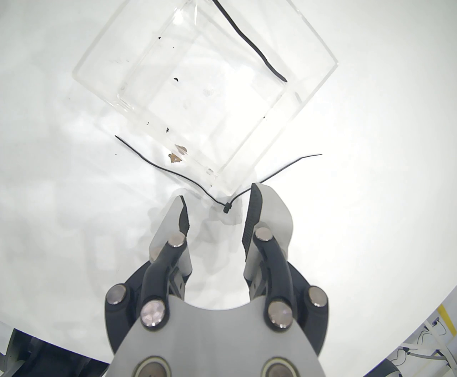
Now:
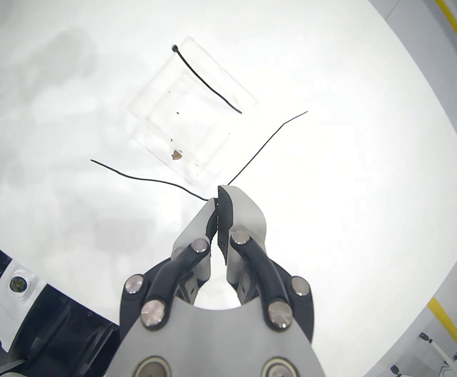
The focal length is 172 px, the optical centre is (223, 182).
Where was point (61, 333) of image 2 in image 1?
hidden
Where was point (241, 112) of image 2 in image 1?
[286, 80]
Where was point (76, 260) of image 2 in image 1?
[47, 302]
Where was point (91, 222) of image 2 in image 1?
[54, 258]
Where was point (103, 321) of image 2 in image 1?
hidden
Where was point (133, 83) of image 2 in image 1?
[91, 23]
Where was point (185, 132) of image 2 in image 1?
[190, 115]
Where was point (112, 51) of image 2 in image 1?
out of view
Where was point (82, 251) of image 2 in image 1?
[51, 292]
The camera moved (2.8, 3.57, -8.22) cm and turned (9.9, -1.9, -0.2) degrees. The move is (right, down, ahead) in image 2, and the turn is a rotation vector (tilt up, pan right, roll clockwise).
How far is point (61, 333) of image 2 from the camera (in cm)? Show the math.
In image 1: hidden, so can't triangulate
Estimated depth ≈ 42.1 cm
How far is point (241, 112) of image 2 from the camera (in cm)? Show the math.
In image 1: (286, 80)
Lens distortion: small
With the camera's turn undone = (286, 80) rotated by (-9.9, 1.9, 0.2) degrees = (287, 116)
Shift in x = 287 - 241 = 46 px
Pixels from centre = 287 - 223 = 64 px
Depth = (focal length · move right - pixels from centre · move ahead) / shift = (172 · 2.8 - 64 · (-8.22)) / 46 = (481.6 - (-526.08)) / 46 = 1007.68 / 46 = 21.9 cm
